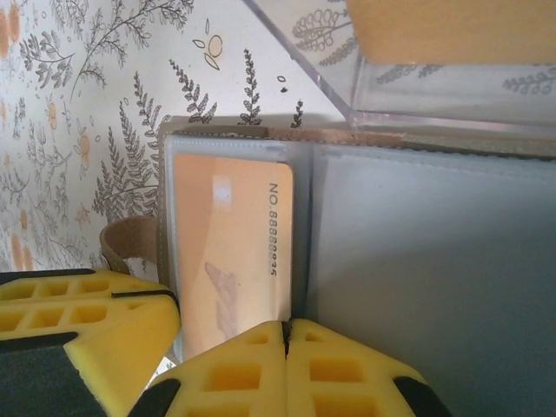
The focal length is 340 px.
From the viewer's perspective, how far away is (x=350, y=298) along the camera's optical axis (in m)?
0.089

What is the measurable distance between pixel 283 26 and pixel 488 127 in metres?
0.062

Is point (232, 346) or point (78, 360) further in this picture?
point (78, 360)

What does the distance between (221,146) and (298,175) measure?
0.092 ft

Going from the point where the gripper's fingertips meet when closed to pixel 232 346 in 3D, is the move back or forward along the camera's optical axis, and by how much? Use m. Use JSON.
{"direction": "back", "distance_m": 0.017}

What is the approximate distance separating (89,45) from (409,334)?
0.205 metres

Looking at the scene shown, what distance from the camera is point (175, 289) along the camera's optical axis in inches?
5.35

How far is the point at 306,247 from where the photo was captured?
94mm

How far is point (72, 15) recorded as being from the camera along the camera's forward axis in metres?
0.191

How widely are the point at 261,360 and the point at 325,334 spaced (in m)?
0.018

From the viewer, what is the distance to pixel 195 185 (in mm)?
112

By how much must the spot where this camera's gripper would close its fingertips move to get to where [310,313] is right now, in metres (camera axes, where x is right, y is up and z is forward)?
(0.008, 0.005, 0.005)

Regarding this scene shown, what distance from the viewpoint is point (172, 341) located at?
5.01 inches

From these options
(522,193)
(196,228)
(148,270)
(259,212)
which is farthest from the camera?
(148,270)

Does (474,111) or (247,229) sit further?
(247,229)

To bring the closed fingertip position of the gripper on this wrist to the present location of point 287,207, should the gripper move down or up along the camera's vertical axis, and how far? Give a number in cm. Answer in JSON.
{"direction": "up", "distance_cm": 3.6}

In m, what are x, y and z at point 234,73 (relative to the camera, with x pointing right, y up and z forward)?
(-0.015, 0.044, 0.111)

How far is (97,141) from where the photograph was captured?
0.185 metres

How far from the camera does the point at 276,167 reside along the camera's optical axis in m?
0.088

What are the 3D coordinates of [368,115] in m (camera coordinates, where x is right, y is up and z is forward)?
(0.021, 0.022, 0.081)

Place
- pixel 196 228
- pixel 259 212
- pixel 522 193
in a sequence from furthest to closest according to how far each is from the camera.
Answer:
1. pixel 196 228
2. pixel 259 212
3. pixel 522 193

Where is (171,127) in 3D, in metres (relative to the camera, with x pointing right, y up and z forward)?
(-0.044, 0.033, 0.137)

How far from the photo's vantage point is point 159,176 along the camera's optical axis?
0.472 ft

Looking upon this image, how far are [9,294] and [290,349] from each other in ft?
0.359

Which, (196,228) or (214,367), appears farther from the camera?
(196,228)

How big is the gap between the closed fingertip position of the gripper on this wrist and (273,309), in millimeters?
9

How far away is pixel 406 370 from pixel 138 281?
0.354 feet
